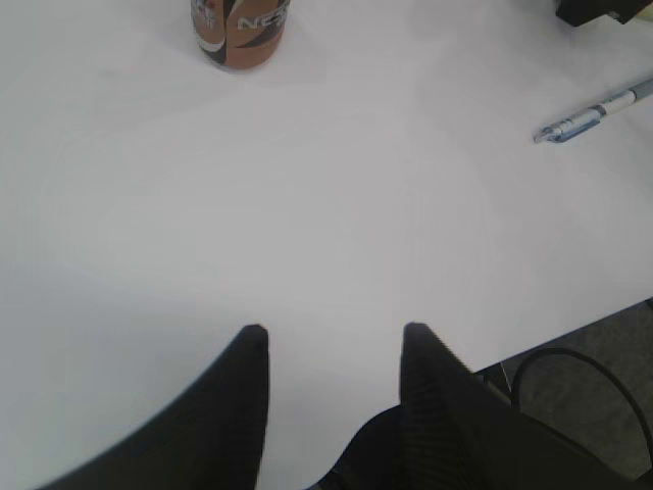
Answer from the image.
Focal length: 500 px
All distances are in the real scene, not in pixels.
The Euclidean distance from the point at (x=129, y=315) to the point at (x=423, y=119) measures 23.7 cm.
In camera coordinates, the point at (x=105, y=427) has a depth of 28.9 cm.
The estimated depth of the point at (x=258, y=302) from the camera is 31.8 cm.
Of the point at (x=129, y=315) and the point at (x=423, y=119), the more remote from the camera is the point at (x=423, y=119).
